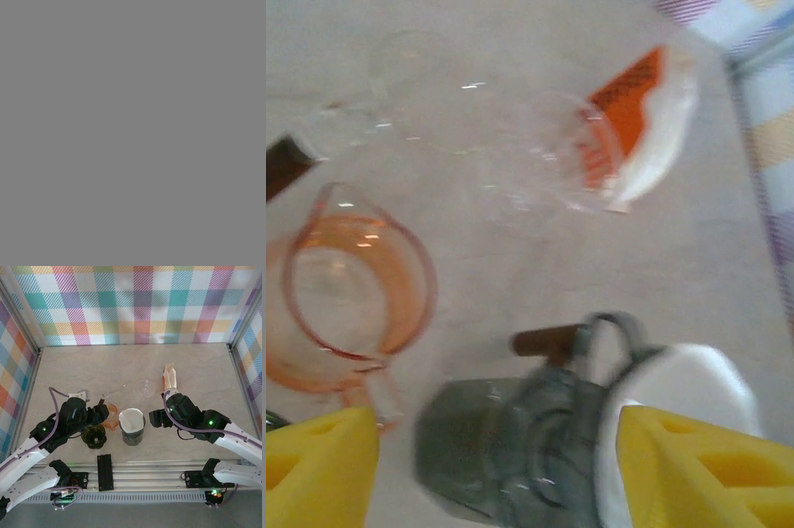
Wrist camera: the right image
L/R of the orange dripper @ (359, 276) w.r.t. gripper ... left
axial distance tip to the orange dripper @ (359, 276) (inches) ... 7.7
